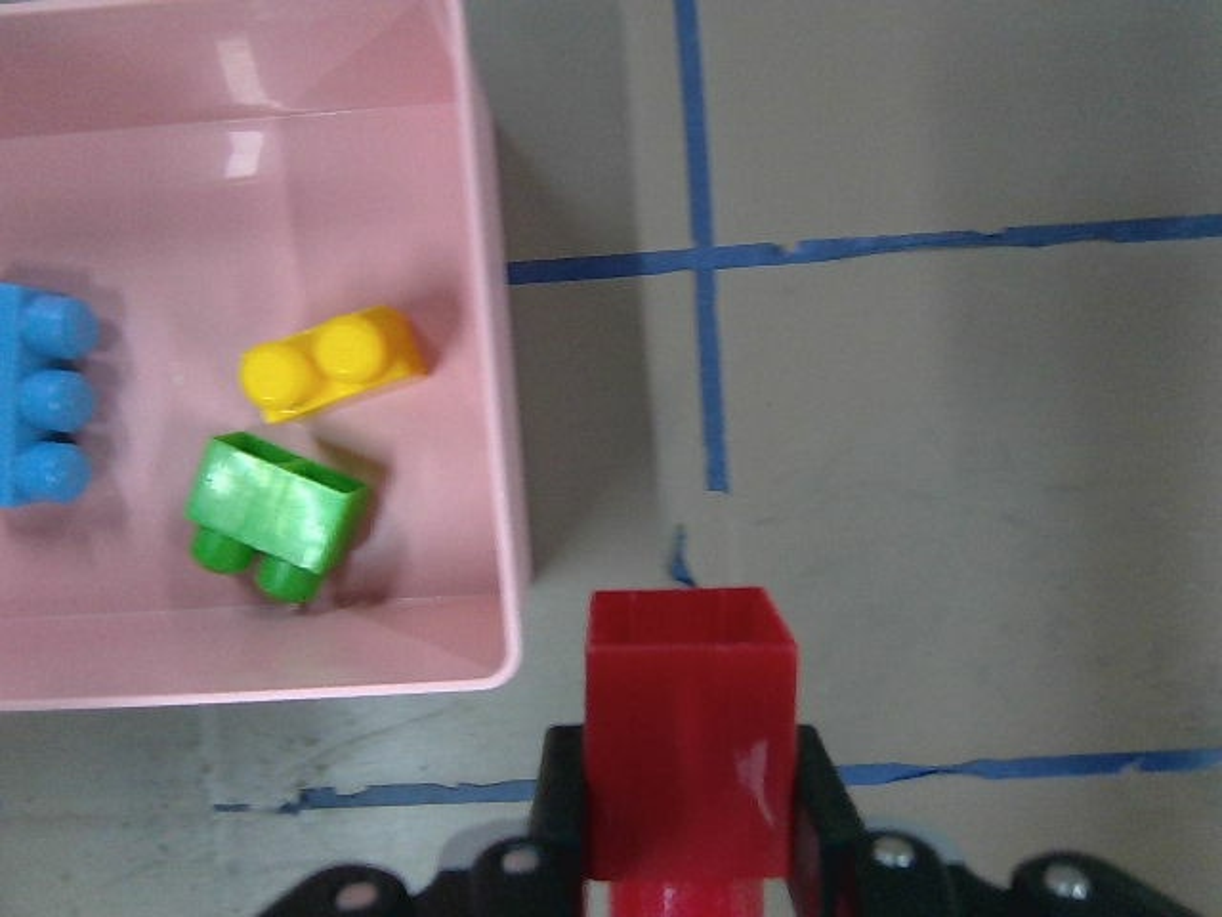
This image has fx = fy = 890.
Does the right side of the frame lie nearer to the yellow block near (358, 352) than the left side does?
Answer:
no
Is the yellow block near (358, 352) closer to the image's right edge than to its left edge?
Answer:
no
